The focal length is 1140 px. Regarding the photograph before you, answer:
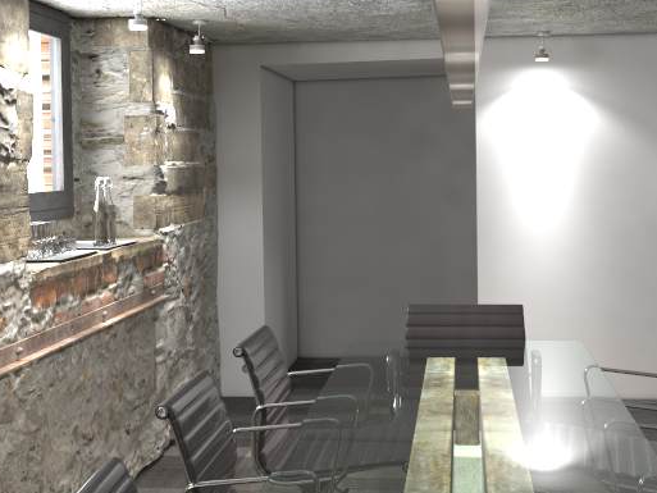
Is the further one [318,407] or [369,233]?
[369,233]

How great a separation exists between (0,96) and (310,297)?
15.7 feet

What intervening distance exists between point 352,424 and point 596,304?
389cm

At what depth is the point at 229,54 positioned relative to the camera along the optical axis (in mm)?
6841

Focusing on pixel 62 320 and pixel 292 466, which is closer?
pixel 292 466

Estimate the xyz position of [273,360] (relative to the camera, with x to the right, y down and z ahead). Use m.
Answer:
(-0.19, 0.40, 4.00)

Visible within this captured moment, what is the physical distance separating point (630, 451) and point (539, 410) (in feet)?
1.60

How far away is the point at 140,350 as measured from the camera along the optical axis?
5291mm

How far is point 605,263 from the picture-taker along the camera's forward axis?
6674mm

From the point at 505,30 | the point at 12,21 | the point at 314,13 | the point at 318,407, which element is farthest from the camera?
the point at 505,30

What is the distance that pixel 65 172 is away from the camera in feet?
17.5

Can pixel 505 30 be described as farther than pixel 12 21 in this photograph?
Yes

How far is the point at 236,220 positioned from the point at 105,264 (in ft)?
7.25

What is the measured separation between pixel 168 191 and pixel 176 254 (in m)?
0.35

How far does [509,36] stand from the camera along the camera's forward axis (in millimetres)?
6638

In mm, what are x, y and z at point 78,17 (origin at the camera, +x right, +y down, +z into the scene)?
(-1219, -1119, 5519)

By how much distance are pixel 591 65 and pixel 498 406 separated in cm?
377

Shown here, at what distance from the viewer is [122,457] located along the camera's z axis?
16.4 feet

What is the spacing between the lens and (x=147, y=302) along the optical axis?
5265 millimetres

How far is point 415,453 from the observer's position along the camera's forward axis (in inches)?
110

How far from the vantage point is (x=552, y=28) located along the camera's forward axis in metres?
6.27

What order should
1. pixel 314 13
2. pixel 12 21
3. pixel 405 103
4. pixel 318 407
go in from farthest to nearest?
pixel 405 103 > pixel 314 13 > pixel 12 21 > pixel 318 407

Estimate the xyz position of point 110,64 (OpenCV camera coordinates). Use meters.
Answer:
(-1.06, -0.89, 5.54)
